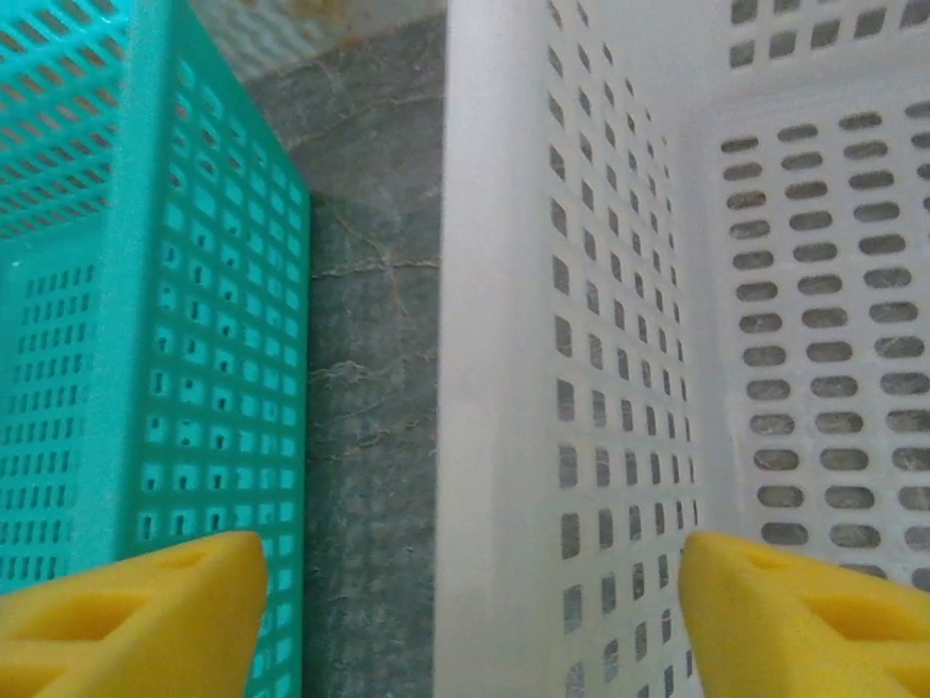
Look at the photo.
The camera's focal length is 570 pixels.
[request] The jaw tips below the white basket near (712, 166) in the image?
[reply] Yes.
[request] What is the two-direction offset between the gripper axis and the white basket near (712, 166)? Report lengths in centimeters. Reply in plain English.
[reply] The in-plane displacement from the gripper axis to the white basket near (712, 166) amounts to 7.4 centimeters right and 4.5 centimeters up.
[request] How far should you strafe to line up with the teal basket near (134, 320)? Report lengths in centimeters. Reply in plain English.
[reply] The side-to-side move that centers the gripper on the teal basket near (134, 320) is 6.7 centimeters left.
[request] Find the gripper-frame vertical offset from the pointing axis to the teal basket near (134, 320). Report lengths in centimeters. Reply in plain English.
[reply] For the arm to point straight at the teal basket near (134, 320), its up/down shift in gripper coordinates is 2.8 centimeters up.
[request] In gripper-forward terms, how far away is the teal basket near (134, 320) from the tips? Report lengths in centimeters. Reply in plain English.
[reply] The along-axis distance from the fingertips to the teal basket near (134, 320) works out to 3.3 centimeters.
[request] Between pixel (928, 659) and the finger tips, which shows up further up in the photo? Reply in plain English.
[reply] The finger tips are further up in the photo.
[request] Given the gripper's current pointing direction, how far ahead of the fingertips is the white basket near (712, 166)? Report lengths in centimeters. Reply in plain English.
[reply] Only counting the approach direction, the white basket near (712, 166) is forward of the fingertip plane by 11.3 centimeters.
